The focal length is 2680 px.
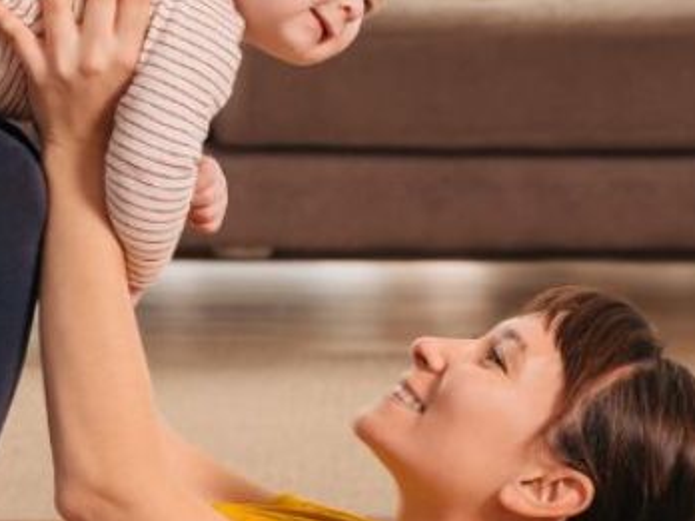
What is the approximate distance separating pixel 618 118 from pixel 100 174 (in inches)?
87.9

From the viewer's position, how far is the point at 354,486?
3103 millimetres

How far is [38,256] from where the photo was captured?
1.57 meters

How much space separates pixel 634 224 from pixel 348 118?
0.43 meters

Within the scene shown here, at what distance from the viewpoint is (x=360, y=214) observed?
12.3ft

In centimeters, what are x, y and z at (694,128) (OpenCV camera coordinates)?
(47, -18, 377)

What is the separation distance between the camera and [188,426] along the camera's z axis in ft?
11.1

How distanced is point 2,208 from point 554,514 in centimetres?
37

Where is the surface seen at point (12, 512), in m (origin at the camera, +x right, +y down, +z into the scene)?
(-0.37, 0.28, 2.93)

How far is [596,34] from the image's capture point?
374 centimetres

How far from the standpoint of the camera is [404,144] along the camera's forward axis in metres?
3.74

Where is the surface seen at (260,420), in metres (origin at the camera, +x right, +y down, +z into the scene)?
(-0.11, 0.20, 3.43)

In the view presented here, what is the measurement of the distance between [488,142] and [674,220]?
28 centimetres

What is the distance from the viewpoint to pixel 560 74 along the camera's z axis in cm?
373

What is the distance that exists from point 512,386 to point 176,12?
0.30 metres

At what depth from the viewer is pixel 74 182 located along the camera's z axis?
62.2 inches

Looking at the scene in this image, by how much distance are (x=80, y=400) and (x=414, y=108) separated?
222 cm

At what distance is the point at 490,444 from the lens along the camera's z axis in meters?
1.60
